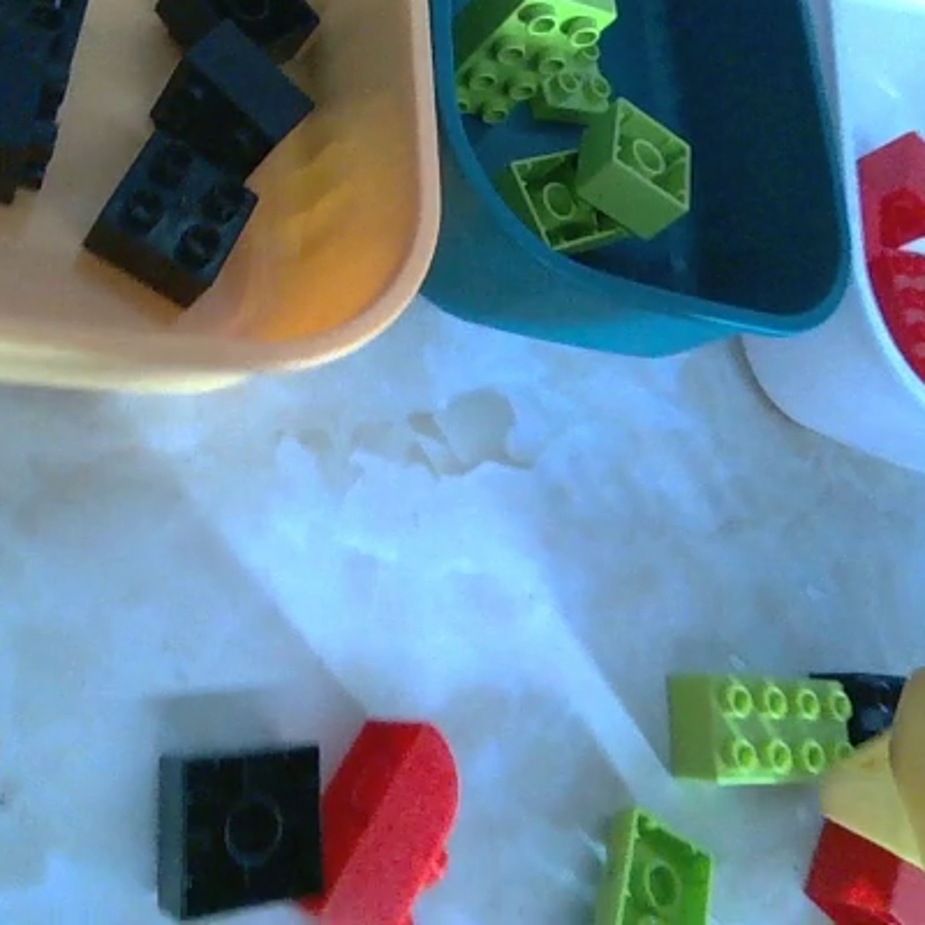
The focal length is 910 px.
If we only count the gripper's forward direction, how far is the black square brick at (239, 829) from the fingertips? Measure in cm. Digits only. 6.3
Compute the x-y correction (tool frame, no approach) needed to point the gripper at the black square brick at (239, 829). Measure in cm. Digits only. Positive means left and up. [4.3, -10.1]
